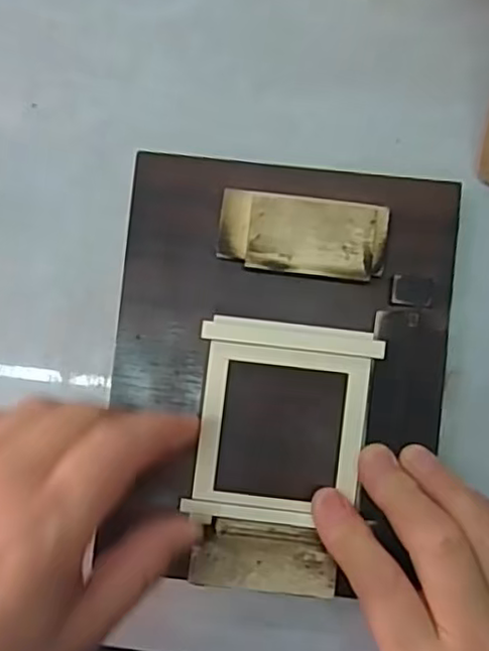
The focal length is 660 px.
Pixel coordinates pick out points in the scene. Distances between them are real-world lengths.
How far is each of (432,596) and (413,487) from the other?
0.146 feet

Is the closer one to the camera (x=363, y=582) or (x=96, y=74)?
(x=363, y=582)

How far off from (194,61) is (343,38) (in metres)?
0.07

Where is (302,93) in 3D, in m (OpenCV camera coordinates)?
(0.027, -0.106, 0.323)

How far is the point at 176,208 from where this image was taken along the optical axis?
305mm

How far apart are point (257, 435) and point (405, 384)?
0.228ft

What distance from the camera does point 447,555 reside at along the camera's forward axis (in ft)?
0.80

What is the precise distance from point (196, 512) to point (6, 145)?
0.19 metres

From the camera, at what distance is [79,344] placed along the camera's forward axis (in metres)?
0.31

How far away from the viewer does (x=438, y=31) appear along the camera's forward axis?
328 millimetres

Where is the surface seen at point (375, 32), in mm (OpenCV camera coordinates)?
(61, -134, 327)

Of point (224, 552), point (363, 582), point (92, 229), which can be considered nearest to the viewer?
point (363, 582)

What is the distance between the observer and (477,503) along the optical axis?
0.27 metres

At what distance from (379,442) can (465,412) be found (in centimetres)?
4.9

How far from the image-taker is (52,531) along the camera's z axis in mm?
202

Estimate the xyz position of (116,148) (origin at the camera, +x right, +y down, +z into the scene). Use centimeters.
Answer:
(-5.9, -8.0, 31.5)

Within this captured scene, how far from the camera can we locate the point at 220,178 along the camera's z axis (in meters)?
0.31

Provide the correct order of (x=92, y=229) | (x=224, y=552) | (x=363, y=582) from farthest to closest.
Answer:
(x=92, y=229) > (x=224, y=552) > (x=363, y=582)

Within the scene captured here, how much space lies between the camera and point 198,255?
11.85 inches

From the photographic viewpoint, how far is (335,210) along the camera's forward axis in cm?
29.8

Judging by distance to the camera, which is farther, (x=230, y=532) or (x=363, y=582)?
(x=230, y=532)

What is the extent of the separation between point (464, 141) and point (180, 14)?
145 millimetres
